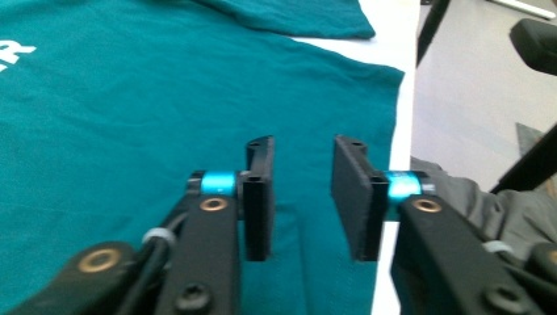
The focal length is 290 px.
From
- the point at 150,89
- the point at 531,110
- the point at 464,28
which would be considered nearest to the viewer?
the point at 150,89

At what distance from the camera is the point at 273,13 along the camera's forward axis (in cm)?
27.0

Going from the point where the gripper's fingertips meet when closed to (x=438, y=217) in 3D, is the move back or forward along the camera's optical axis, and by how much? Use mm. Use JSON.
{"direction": "back", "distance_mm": 44}

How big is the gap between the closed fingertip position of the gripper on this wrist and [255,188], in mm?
37

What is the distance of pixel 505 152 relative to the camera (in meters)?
1.183

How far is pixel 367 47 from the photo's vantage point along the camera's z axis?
0.274 meters

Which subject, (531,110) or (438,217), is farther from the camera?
(531,110)

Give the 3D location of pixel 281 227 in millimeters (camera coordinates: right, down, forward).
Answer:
(2, 39, 157)

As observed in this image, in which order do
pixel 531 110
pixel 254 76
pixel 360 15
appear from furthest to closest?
pixel 531 110, pixel 360 15, pixel 254 76

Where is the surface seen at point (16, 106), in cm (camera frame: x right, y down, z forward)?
(-16.0, -3.1, 17.3)

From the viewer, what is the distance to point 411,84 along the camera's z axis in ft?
0.827

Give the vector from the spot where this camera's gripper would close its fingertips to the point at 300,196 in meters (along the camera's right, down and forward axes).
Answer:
(0.003, 0.016, 0.057)

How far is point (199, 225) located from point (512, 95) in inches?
72.94

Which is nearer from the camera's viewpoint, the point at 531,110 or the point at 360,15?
the point at 360,15

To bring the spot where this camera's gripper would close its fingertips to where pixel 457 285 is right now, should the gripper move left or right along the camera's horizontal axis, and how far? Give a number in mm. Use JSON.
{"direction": "right", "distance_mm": 23}

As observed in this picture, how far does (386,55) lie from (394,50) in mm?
15

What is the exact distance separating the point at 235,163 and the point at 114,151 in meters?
0.071

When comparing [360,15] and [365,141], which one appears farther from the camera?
[360,15]

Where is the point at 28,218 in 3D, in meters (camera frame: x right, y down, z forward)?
(-0.122, 0.030, 0.138)

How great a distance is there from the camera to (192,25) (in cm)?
24.5

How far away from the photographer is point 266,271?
0.143 metres

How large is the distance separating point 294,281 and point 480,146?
1.338 m

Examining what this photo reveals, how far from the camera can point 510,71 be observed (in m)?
1.553

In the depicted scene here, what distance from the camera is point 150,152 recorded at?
17.1cm

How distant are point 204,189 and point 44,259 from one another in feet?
0.335

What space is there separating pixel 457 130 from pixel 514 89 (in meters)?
0.561

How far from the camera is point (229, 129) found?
0.190 m
